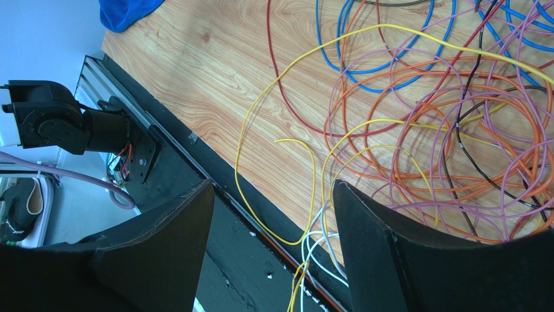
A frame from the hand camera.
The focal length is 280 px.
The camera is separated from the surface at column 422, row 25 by 20.6 centimeters.
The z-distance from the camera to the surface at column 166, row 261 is 8.6 centimeters.
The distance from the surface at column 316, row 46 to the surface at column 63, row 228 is 68.5 centimeters.
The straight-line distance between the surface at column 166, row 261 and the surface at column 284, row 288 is 20.1 centimeters.
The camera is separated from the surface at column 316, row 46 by 26.1 centimeters.
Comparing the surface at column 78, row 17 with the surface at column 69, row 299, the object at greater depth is the surface at column 78, row 17.
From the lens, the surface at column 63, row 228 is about 62.6 centimeters away.
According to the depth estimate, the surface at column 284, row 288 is 26.0 centimeters from the camera.
